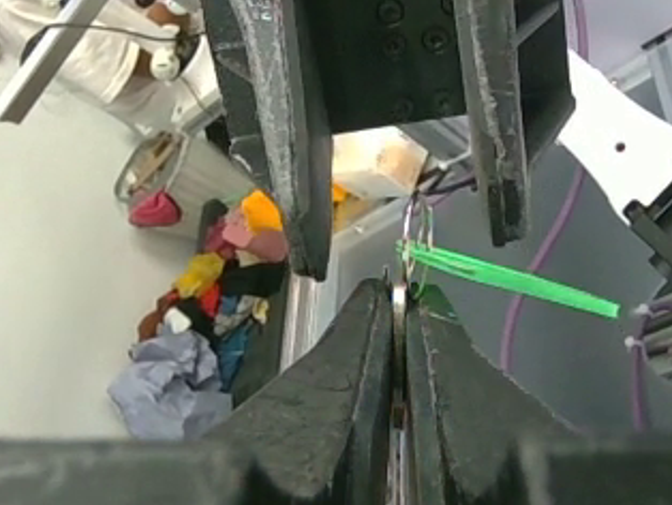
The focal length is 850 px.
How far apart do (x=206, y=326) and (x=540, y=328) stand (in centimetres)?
194.6

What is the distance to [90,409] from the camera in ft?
7.97

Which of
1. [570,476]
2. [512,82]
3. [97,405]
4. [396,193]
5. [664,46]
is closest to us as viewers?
[570,476]

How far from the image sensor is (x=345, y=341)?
0.365 ft

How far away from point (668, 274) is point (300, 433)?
0.48 metres

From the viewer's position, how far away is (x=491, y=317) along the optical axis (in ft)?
2.51

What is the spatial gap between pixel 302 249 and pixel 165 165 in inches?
103.36

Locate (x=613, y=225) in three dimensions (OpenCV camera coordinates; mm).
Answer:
(236, -23, 700)

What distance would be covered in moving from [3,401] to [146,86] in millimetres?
1107

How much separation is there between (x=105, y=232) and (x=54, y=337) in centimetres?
40.1

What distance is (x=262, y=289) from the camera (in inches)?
101.75

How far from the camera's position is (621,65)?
0.78m

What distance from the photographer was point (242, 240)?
2.54 meters

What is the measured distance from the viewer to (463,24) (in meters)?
0.14

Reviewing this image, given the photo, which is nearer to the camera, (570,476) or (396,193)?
(570,476)

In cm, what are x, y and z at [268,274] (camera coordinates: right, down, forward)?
(-19.9, 6.5, 259.5)

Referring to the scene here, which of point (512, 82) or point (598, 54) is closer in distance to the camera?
point (512, 82)

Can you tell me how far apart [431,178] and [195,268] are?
6.025 ft

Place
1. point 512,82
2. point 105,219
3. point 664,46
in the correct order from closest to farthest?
point 512,82 → point 664,46 → point 105,219

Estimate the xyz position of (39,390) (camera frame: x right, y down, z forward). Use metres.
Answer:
(-0.784, 0.364, 2.352)

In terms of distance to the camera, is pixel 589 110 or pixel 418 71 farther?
pixel 589 110

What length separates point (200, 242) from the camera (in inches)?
112.22

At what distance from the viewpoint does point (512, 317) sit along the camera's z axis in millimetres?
732
